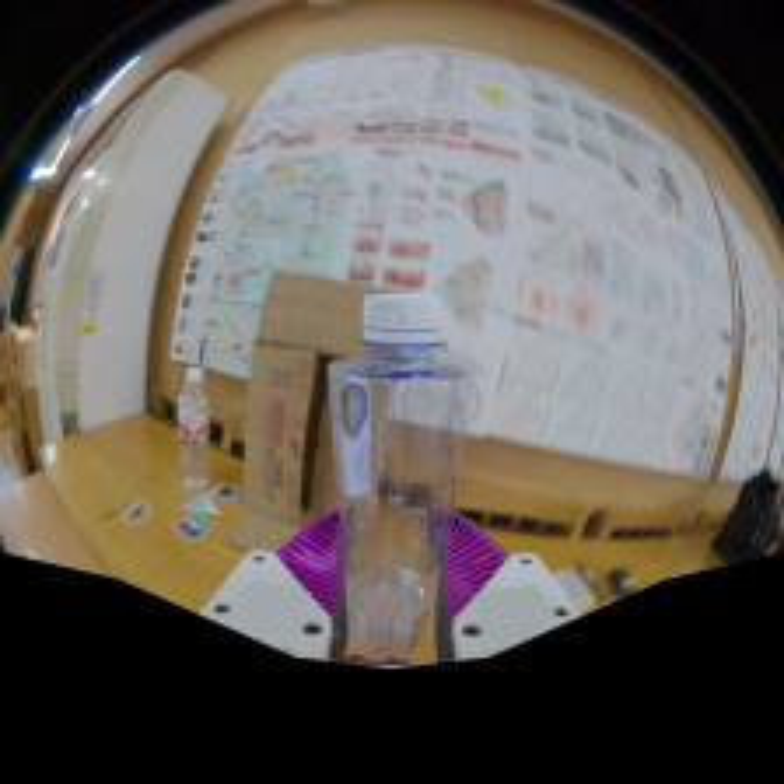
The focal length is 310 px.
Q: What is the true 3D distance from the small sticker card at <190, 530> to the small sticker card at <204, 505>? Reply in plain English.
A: The small sticker card at <190, 530> and the small sticker card at <204, 505> sit about 3.0 inches from each other.
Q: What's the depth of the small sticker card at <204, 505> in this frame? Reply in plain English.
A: The camera is separated from the small sticker card at <204, 505> by 17.4 inches.
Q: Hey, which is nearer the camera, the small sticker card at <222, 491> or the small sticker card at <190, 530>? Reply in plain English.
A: Comparing the small sticker card at <222, 491> with the small sticker card at <190, 530>, the nearer to the camera is the small sticker card at <190, 530>.
